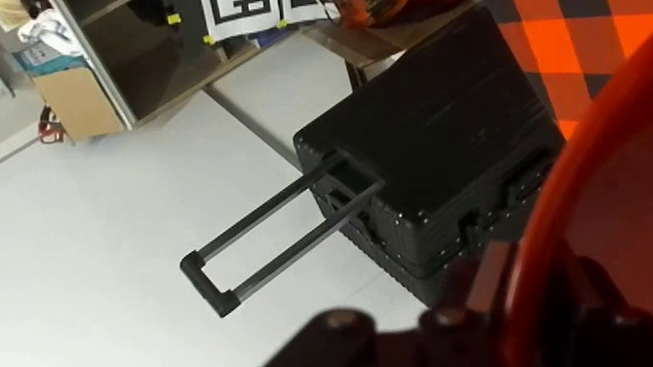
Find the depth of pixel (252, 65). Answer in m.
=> 2.31 m
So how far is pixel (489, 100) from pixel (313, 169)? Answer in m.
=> 0.41 m
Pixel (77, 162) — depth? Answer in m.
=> 2.23 m
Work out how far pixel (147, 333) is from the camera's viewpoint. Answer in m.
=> 1.83 m
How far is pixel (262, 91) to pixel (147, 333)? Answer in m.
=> 0.81 m
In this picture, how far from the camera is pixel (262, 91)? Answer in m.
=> 2.23 m
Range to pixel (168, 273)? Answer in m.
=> 1.93 m
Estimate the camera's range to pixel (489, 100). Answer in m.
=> 1.51 m
